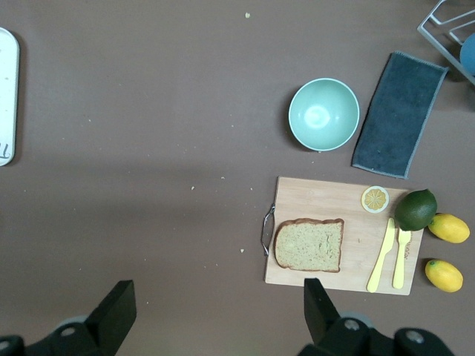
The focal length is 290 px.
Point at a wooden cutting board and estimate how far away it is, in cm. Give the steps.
Location: (300, 198)
Opposite edges: (330, 288), (341, 183)
Apparent size = sqrt((341 - 330)**2 + (288 - 183)**2) = 106 px
Real size ~ 23.4 cm
Distance from the camera = focal length * real size / apparent size = 290 * 23.4 / 106 = 64.0 cm
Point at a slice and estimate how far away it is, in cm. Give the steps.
Location: (307, 244)
Opposite edges: (274, 242), (340, 245)
Apparent size = sqrt((340 - 274)**2 + (245 - 242)**2) = 66 px
Real size ~ 14.0 cm
Distance from the camera = focal length * real size / apparent size = 290 * 14.0 / 66 = 61.5 cm
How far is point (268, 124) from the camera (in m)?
0.580
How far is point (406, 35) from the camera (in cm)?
55.9
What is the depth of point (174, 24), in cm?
54.6
